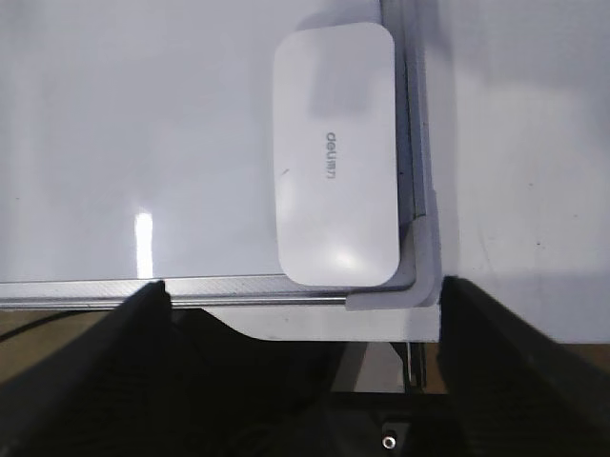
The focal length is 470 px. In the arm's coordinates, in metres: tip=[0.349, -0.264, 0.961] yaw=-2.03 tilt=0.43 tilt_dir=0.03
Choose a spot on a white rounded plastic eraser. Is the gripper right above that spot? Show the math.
White rounded plastic eraser: at (335, 152)
Going straight down, the gripper lands at: (345, 251)
Error right in the image ≈ -0.005 m
Error up in the image ≈ 0.048 m
Image right, in the arm's axes = (cos(yaw), sin(yaw)) = (cos(-2.03), sin(-2.03)) = (-0.443, -0.896)
Image up, in the arm's axes = (-sin(yaw), cos(yaw)) = (0.896, -0.443)
Move = error right · image right + error up · image up = -0.005 · (-0.443, -0.896) + 0.048 · (0.896, -0.443) = (0.045, -0.017) m
Target = tip + move = (0.349, -0.264) + (0.045, -0.017) = (0.394, -0.281) m
Distance to move = √(0.045² + (-0.017)²) = 0.048 m
Lined up (within 0.02 m)? 0.048 ≥ 0.02, so no
